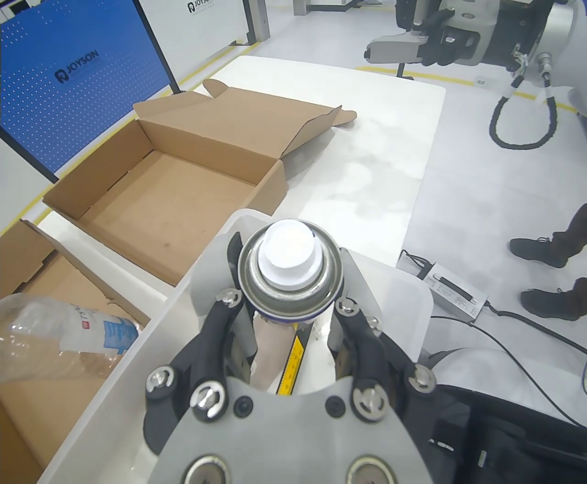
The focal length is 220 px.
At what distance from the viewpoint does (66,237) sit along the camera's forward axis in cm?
35.4

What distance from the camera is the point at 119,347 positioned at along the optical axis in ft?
0.671

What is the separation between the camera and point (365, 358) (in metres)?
0.073

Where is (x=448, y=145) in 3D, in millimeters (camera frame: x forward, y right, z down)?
(1428, 1073, -718)

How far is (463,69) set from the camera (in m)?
1.964

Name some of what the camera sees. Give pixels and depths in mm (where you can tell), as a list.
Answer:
- metal spray can (290, 270): 93 mm
- clear plastic bin (404, 280)
- power supply (451, 289): 893 mm

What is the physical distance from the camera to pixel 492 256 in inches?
39.71

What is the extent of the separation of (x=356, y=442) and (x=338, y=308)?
49mm

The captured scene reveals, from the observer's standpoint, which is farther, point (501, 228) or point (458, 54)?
point (501, 228)

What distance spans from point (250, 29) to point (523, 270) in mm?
3814

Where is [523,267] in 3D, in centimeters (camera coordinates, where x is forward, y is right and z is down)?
(96.5, 110.4, 7.4)

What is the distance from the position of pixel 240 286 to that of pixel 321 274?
3.9 centimetres

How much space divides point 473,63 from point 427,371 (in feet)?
0.937

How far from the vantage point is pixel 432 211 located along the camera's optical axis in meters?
1.178

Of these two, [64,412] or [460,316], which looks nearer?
[64,412]

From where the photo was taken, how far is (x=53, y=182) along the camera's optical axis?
1668 mm

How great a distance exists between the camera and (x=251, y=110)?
448 mm
